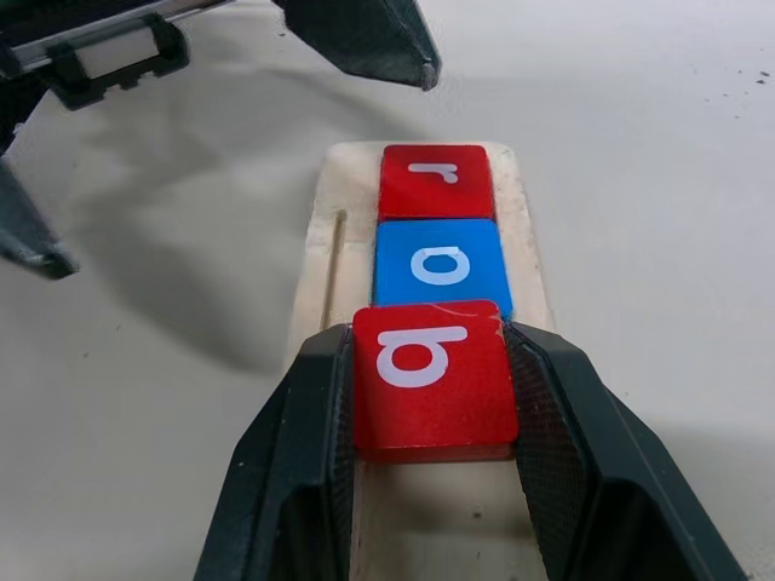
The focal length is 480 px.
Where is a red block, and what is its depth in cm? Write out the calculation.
Location: (434, 392)
Endpoints: (431, 305), (437, 461)
Span in the image = √((437 - 431)² + (461 - 305)²) = 156 px
Actual span ≈ 3.1 cm
Depth = focal length × actual span / span in the image = 480 × 3.1 / 156 = 9.5 cm
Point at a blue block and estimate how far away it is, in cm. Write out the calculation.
Location: (420, 269)
Endpoints: (375, 261), (504, 268)
Span in the image = √((504 - 375)² + (268 - 261)²) = 129 px
Actual span ≈ 3.1 cm
Depth = focal length × actual span / span in the image = 480 × 3.1 / 129 = 11.5 cm
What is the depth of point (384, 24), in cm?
10.1
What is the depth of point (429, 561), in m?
0.085
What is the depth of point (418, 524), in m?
0.089
